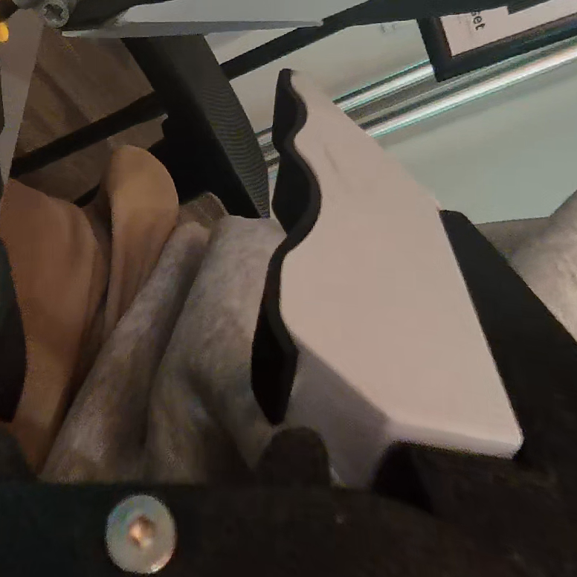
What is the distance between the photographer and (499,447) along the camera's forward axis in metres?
0.073

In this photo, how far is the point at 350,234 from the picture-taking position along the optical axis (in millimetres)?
91

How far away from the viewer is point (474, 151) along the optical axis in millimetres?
2672

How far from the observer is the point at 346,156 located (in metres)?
0.104
